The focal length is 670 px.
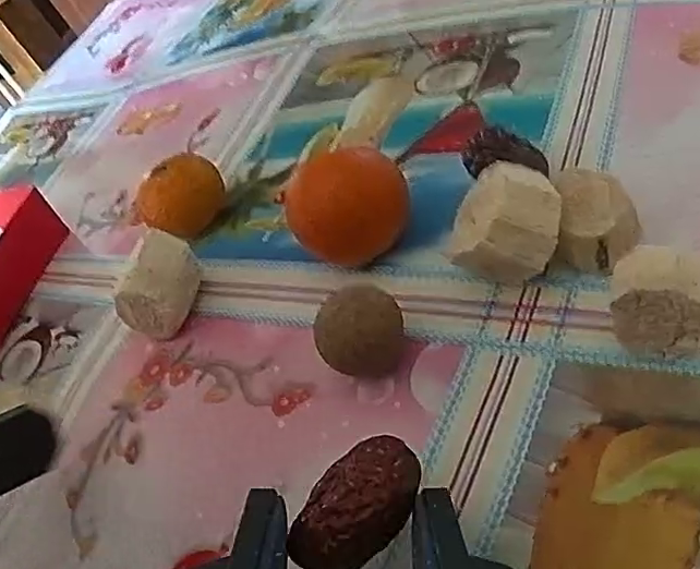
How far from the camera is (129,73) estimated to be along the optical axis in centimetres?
41.0

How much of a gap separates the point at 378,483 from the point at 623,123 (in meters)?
0.129

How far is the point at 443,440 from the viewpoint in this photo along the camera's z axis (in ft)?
0.467

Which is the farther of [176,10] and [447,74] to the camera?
[176,10]

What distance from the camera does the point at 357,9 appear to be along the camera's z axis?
0.310 m

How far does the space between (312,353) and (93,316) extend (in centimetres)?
10.6

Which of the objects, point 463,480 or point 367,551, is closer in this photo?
point 367,551

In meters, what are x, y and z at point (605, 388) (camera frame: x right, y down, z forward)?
(0.054, 0.021, 0.132)

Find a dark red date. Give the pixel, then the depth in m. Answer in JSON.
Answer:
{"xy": [354, 507], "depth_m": 0.111}

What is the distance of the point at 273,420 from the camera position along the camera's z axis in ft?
0.548

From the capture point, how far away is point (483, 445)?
0.450 ft

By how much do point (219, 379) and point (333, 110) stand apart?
12.1cm

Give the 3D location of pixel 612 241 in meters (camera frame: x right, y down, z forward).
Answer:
(0.060, -0.010, 0.146)

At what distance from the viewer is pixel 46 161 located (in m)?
0.379

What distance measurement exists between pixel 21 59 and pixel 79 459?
7.114ft

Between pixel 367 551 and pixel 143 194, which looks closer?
pixel 367 551

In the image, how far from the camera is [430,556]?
0.093 meters

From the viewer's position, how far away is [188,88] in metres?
0.337
